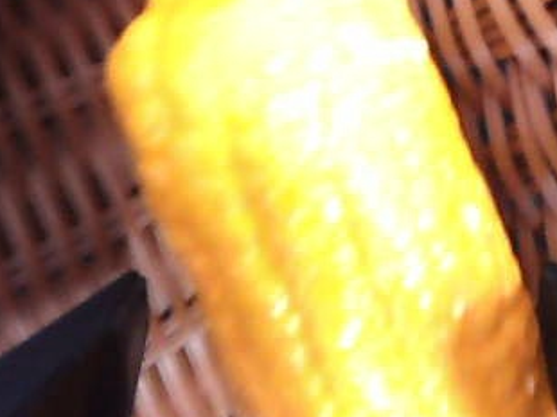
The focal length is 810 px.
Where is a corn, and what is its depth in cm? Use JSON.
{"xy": [333, 257], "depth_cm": 10.3}
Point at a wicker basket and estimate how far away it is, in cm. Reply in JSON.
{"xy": [530, 22], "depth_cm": 12.1}
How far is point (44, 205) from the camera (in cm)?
14.0
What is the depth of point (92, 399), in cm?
10.1
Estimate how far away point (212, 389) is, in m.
0.15
